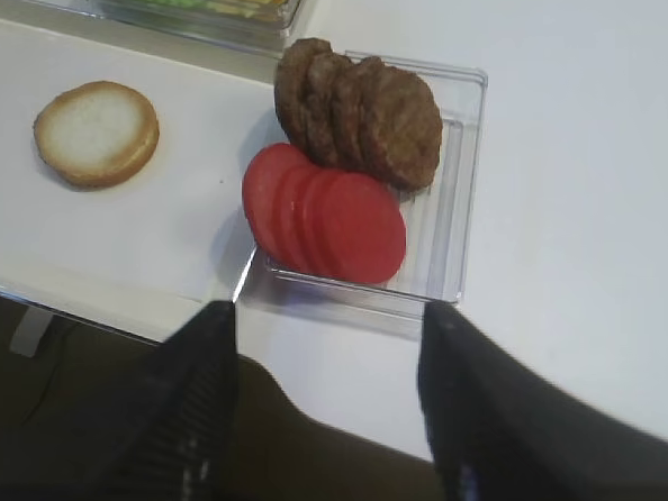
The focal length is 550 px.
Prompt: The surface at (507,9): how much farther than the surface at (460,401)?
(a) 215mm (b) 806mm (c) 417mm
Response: c

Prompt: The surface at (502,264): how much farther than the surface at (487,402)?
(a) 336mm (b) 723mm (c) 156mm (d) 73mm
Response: a

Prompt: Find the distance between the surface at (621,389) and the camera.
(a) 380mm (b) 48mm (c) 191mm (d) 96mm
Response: a

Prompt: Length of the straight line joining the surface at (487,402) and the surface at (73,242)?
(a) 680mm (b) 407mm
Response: b

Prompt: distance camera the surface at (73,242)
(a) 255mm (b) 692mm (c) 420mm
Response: c

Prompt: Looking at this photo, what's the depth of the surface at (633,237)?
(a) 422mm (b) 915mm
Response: a

